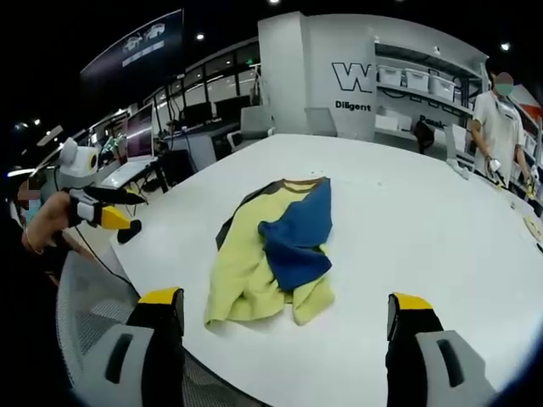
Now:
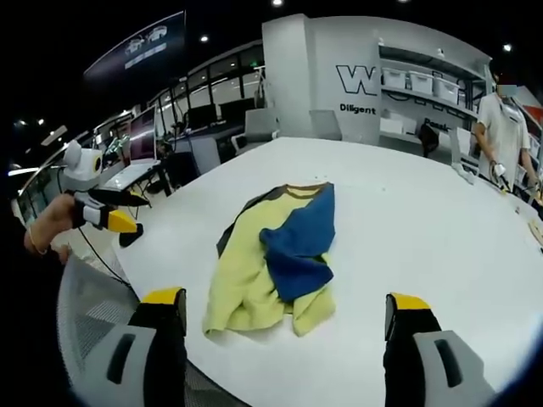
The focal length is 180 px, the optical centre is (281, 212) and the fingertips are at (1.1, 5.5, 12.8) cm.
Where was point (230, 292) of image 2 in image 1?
[230, 283]
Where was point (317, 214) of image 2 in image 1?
[314, 207]
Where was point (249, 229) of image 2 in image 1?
[248, 222]
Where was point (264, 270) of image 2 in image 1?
[263, 261]
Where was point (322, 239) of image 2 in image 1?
[320, 231]
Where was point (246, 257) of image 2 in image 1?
[245, 249]
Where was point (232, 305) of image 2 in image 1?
[232, 296]
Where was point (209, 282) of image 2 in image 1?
[210, 275]
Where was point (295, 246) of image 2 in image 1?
[293, 237]
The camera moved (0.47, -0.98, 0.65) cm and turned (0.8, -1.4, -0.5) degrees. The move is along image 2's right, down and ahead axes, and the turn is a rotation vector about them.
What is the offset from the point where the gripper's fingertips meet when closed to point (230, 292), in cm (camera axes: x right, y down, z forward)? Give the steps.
Match in image 1: (230, 283)
Lens distortion: small
Without the rotation = (230, 283) rotated by (-0.8, 1.4, 0.5) degrees = (234, 285)
Parallax in y = 285 - 292 = -7 px, too small to triangulate
Depth: about 24.5 cm
Right of the camera: about -7.8 cm
Down from the camera: about 12.0 cm
From the fingertips = (right, down, depth) - fingertips = (-7.8, 12.0, 24.5) - (1.1, 5.5, 12.8) = (-8.9, 6.5, 11.7) cm
Between the fingers? no
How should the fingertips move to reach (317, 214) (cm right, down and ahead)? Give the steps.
Match in image 1: (314, 207)
Lens distortion: small
Without the rotation = (314, 207) rotated by (-0.8, 1.4, 0.5) degrees = (319, 210)
Parallax in y = 210 - 214 = -4 px, too small to triangulate
Depth: about 38.3 cm
Right of the camera: about 7.8 cm
Down from the camera: about 0.5 cm
From the fingertips = (right, down, depth) - fingertips = (7.8, 0.5, 38.3) - (1.1, 5.5, 12.8) = (6.7, -5.0, 25.5) cm
Between the fingers? no
